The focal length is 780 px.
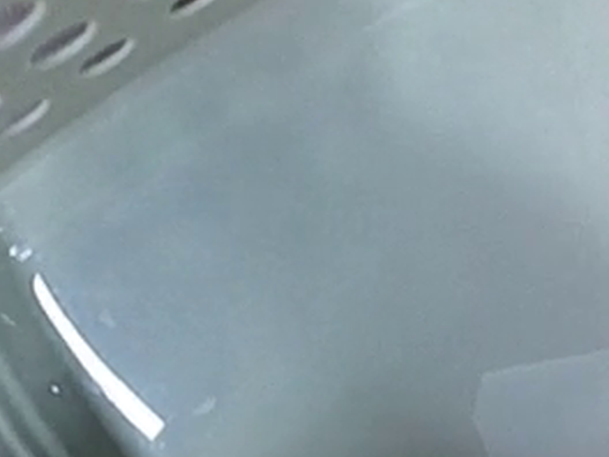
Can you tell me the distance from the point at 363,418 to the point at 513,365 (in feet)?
0.090

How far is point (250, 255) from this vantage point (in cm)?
12.9

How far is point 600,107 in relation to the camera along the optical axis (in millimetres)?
122

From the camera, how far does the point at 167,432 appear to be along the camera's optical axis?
0.134 m

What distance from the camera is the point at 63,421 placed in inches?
5.29

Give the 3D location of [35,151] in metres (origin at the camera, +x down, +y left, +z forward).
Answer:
(-0.014, 0.045, 0.127)

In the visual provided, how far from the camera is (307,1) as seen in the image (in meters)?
0.123

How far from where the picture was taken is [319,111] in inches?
4.93

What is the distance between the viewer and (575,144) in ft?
0.403

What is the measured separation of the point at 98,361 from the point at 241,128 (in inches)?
1.86

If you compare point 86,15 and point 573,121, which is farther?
point 573,121

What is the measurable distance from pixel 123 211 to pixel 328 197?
0.112 feet

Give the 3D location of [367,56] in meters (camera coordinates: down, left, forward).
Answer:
(-0.028, -0.010, 0.123)

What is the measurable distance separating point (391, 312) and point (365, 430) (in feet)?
0.070

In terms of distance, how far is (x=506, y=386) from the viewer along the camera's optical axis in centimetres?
12.9

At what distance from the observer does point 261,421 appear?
0.434 ft

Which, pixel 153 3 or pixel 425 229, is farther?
pixel 425 229

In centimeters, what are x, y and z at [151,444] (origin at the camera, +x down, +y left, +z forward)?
(3.8, 2.8, 13.4)

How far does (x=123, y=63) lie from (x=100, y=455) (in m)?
0.070

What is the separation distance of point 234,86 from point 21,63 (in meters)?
0.045
